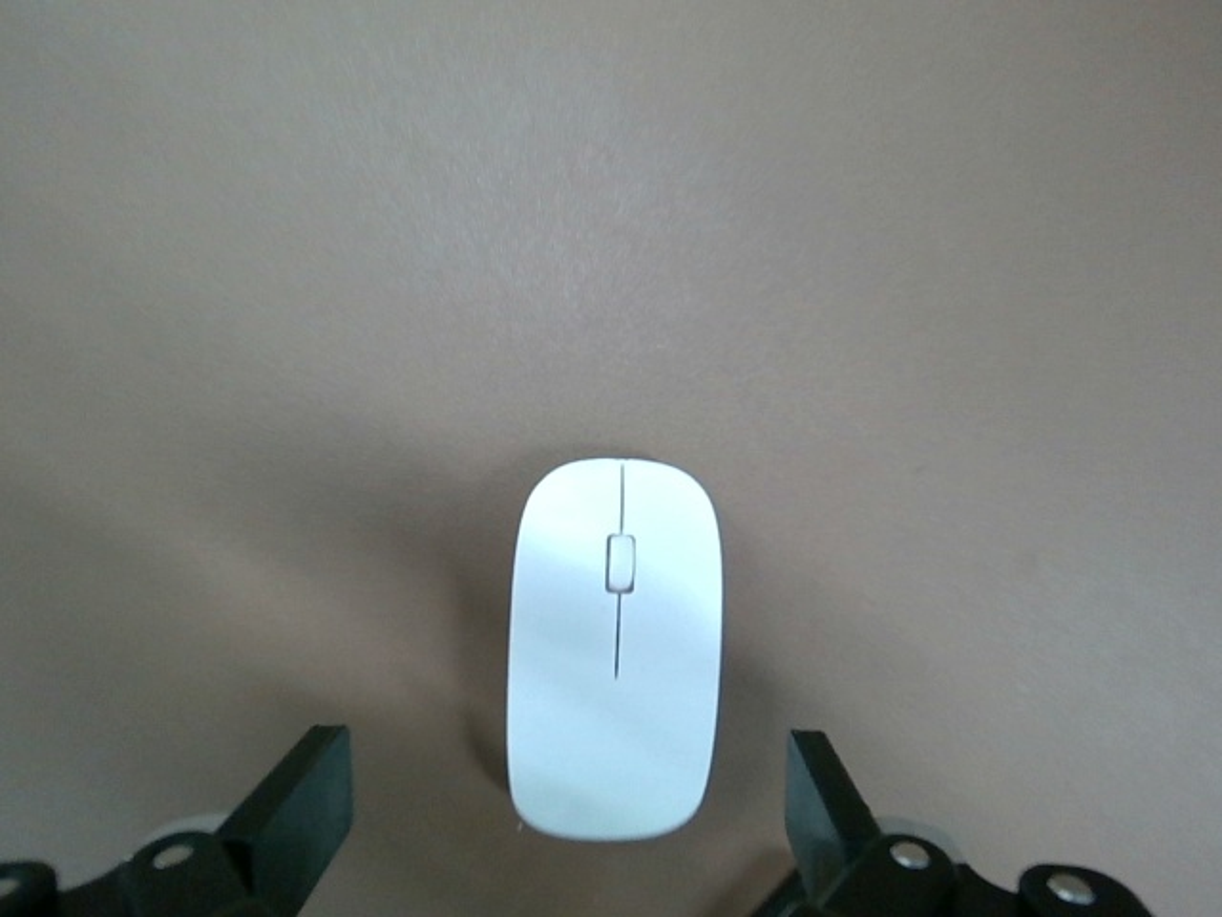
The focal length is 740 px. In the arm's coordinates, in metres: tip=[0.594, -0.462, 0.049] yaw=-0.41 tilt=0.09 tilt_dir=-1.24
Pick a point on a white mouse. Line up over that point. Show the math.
White mouse: at (615, 648)
Spot straight below the gripper: (570, 671)
Error right in the image ≈ 0.012 m
Error up in the image ≈ 0.005 m
Image right, in the arm's axes = (cos(yaw), sin(yaw)) = (cos(-0.41), sin(-0.41)) = (0.917, -0.399)
Image up, in the arm's axes = (-sin(yaw), cos(yaw)) = (0.399, 0.917)
Move = error right × image right + error up × image up = 0.012 × (0.917, -0.399) + 0.005 × (0.399, 0.917) = (0.013, 0.000) m
Target = tip + move = (0.594, -0.462) + (0.013, 0.000) = (0.607, -0.462) m
Length of the move = √(0.013² + 0.000²) = 0.013 m
Lined up already (within 0.02 m)? 0.013 < 0.02, so yes
